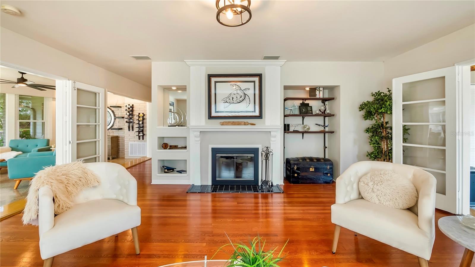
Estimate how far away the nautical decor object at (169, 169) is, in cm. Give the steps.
Opposite edges: (162, 165), (175, 169)
Physical span ≈ 28.8 cm
Span in pixels = √((175 − 162)² + (169 − 165)²) = 14 px
Focal length ≈ 190 px
Depth = focal length × physical span / span in pixels = 190 × 28.8 / 14 = 390.9 cm
